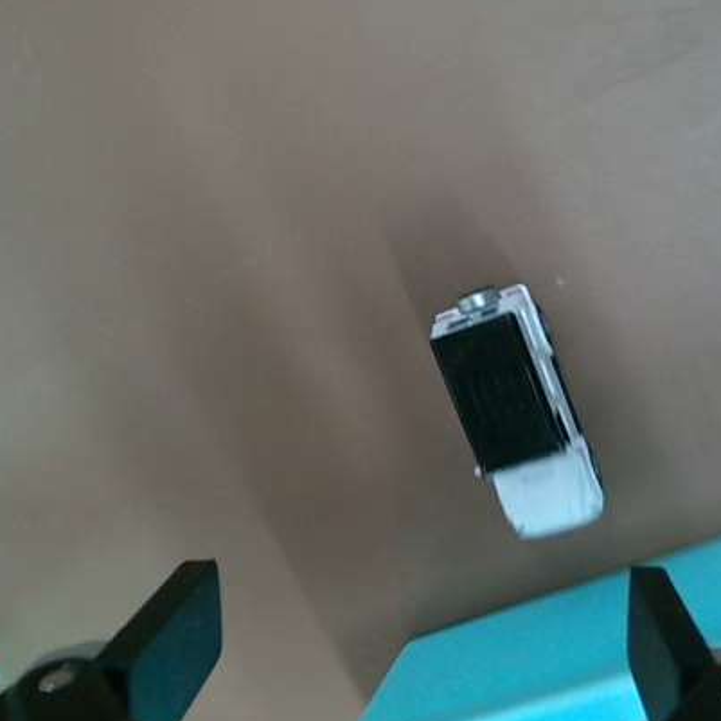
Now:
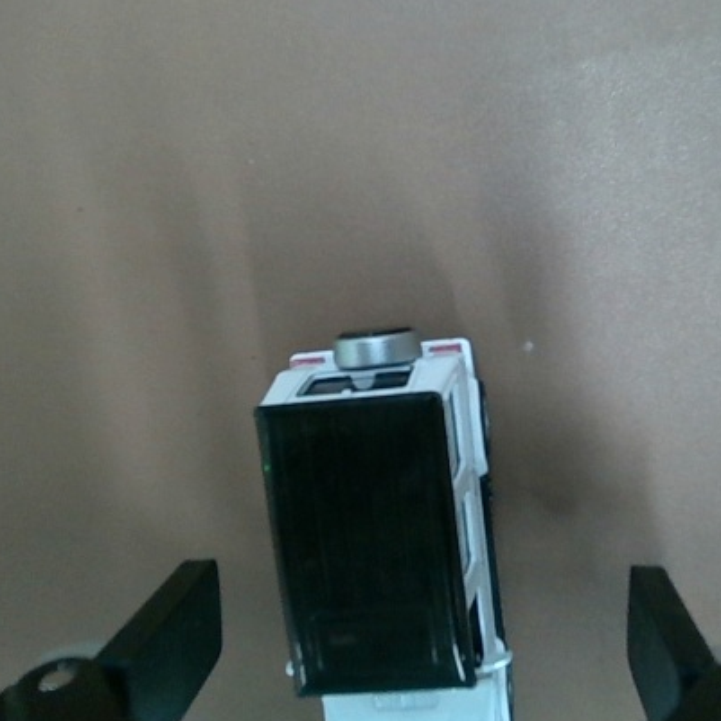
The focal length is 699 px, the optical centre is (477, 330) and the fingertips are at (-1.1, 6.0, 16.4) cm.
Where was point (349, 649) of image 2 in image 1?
[501, 448]
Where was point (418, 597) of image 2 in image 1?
[527, 412]
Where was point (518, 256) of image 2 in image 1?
[542, 234]
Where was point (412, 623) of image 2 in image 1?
[527, 426]
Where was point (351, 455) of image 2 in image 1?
[480, 348]
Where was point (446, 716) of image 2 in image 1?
[560, 476]
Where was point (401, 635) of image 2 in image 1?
[524, 434]
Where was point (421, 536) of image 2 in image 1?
[520, 382]
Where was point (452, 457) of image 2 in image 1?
[527, 342]
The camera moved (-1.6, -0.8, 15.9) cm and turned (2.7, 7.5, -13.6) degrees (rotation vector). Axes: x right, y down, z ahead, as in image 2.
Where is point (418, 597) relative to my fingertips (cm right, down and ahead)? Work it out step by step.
Same point in image 1: (527, 412)
Lens distortion: small
Without the rotation = (527, 412) rotated by (-2.7, -7.5, 13.6) degrees = (411, 444)
Parallax in y = 444 - 597 = -153 px
Pixels from centre = 444 - 330 = 114 px
Depth = (focal length · move down - pixels from centre · move ahead) / parallax = (699 · (-0.8) - 114 · 15.9) / (-153) = (-559.2 - 1812.6) / (-153) = -2371.8 / (-153) = 15.5 cm
Right of the camera = (x - centre x) · depth / focal length = (418 - 477) · 15.5 / 699 = -1.3 cm
Down from the camera = (y - centre y) · depth / focal length = (597 - 330) · 15.5 / 699 = 5.9 cm
Offset = (right, down, depth) - fingertips = (-1.3, 5.9, 15.5) - (-1.1, 6.0, 16.4) = (-0.2, -0.1, -0.9) cm
If I closed now, would that point be between the fingertips? yes
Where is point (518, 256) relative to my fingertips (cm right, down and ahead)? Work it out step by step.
Same point in image 1: (542, 234)
Lens distortion: small
Without the rotation = (542, 234) rotated by (-2.7, -7.5, 13.6) degrees = (468, 275)
Parallax in x = 468 - 518 = -50 px
Pixels from centre = 468 - 477 = -9 px
Depth = (focal length · move right - pixels from centre · move ahead) / parallax = (699 · (-1.6) - (-9) · 15.9) / (-50) = (-1118.4 - (-143.1)) / (-50) = -975.3 / (-50) = 19.5 cm
Right of the camera = (x - centre x) · depth / focal length = (518 - 477) · 19.5 / 699 = 1.1 cm
Down from the camera = (y - centre y) · depth / focal length = (256 - 330) · 19.5 / 699 = -2.1 cm
Offset = (right, down, depth) - fingertips = (1.1, -2.1, 19.5) - (-1.1, 6.0, 16.4) = (2.2, -8.1, 3.1) cm
If I closed now, would that point be between the fingertips? no
